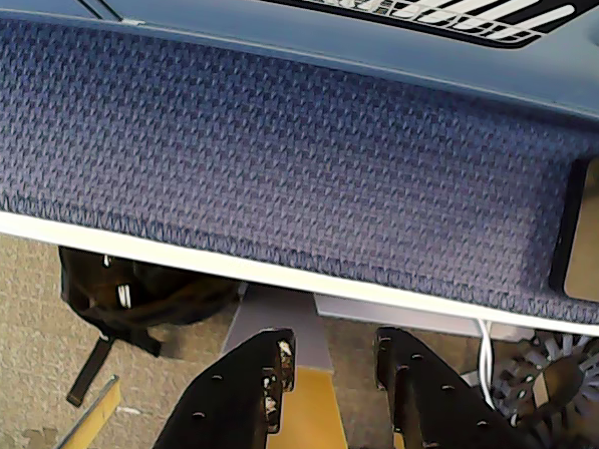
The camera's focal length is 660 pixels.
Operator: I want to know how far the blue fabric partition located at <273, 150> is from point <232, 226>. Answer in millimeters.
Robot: 36 mm
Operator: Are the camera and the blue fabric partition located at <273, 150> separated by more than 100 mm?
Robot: yes
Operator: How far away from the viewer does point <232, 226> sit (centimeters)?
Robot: 27.5 cm
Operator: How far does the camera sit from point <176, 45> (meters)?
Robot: 0.264 m
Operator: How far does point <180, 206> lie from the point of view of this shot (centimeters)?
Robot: 27.4 cm
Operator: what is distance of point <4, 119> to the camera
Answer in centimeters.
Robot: 26.8 cm
